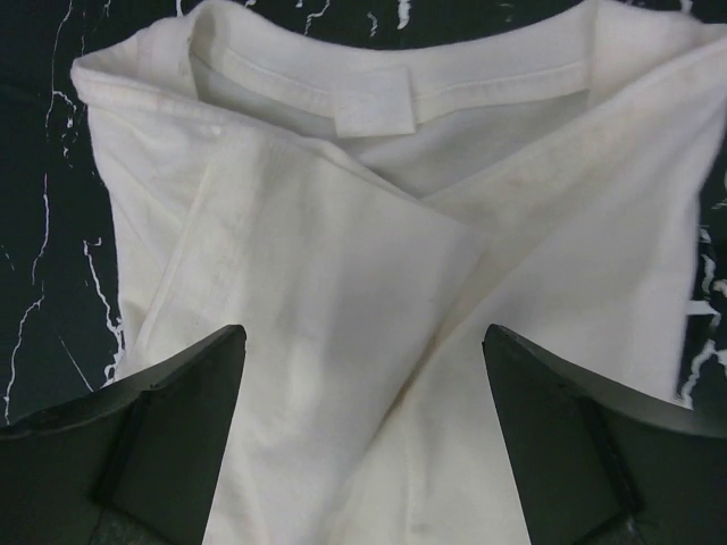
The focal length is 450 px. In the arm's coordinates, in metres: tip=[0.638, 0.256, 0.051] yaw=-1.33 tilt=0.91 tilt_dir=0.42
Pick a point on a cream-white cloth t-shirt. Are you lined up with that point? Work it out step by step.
Cream-white cloth t-shirt: at (365, 207)
Spot straight below the gripper: (373, 330)
Gap right in the image ~ -0.002 m
Gap up in the image ~ 0.046 m
Image right, in the arm's axes = (cos(yaw), sin(yaw)) = (cos(-1.33), sin(-1.33)) = (0.238, -0.971)
Image up, in the arm's axes = (-sin(yaw), cos(yaw)) = (0.971, 0.238)
Move = gap right * image right + gap up * image up = -0.002 * (0.238, -0.971) + 0.046 * (0.971, 0.238) = (0.044, 0.013) m
Target = tip + move = (0.638, 0.256) + (0.044, 0.013) = (0.682, 0.269) m
Distance to move = sqrt(0.044**2 + 0.013**2) = 0.046 m
Lined up (within 0.02 m)? 0.046 >= 0.02, so no
